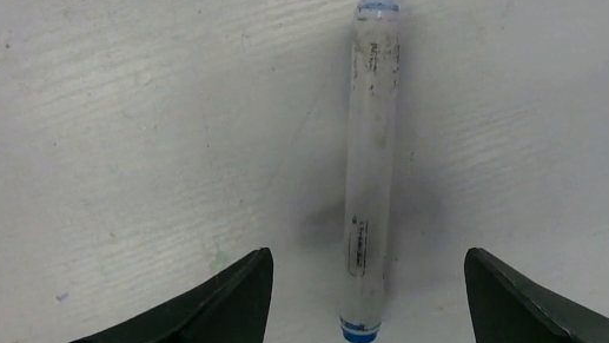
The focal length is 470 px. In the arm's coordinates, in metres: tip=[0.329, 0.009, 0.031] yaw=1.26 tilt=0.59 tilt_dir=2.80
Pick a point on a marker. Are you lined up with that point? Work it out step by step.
Marker: pixel (377, 13)
Where the gripper would land: (367, 229)
Error right in the picture ≈ 0.003 m
Error up in the picture ≈ 0.068 m
Picture right, in the arm's axes = (cos(yaw), sin(yaw)) = (cos(1.26), sin(1.26)) = (0.306, 0.952)
Picture up, in the arm's axes = (-sin(yaw), cos(yaw)) = (-0.952, 0.306)
Move = error right × picture right + error up × picture up = 0.003 × (0.306, 0.952) + 0.068 × (-0.952, 0.306) = (-0.064, 0.024) m
Goal = tip + move = (0.329, 0.009) + (-0.064, 0.024) = (0.265, 0.033) m
Length of the move = √((-0.064)² + 0.024²) = 0.068 m
Lined up (within 0.02 m)? 0.068 ≥ 0.02, so no
